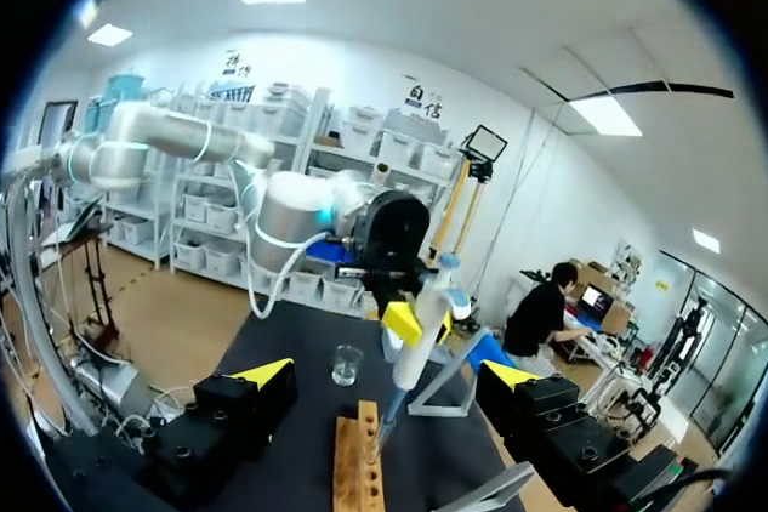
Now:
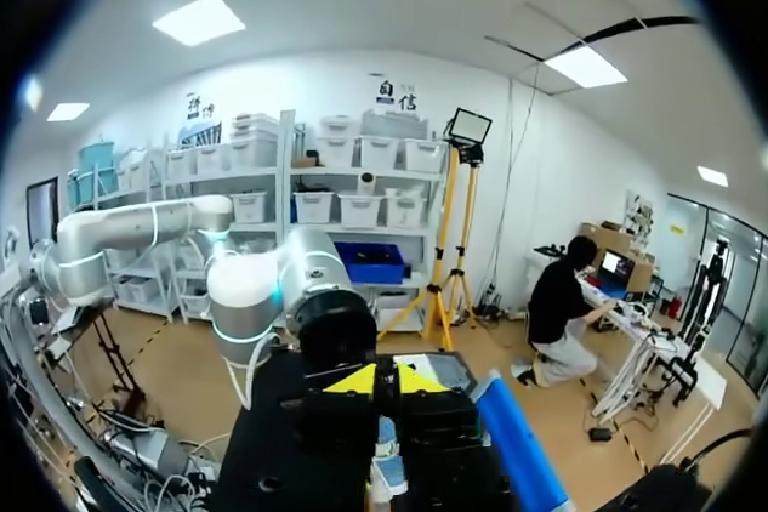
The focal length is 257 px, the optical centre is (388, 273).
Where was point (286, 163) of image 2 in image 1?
[310, 137]
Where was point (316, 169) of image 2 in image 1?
[335, 149]
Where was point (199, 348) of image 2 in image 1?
[182, 298]
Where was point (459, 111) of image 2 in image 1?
[480, 127]
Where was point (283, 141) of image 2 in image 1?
[311, 116]
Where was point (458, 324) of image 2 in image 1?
hidden
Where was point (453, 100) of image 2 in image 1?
[476, 117]
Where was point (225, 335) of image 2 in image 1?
[268, 236]
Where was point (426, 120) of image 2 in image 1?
[446, 131]
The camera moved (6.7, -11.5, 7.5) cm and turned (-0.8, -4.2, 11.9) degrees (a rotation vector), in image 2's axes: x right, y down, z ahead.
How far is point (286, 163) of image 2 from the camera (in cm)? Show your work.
In image 1: (310, 137)
Lens distortion: too large to triangulate
Depth ≈ 158.0 cm
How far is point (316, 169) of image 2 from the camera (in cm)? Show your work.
In image 1: (335, 149)
Lens distortion: too large to triangulate
Depth ≈ 161.3 cm
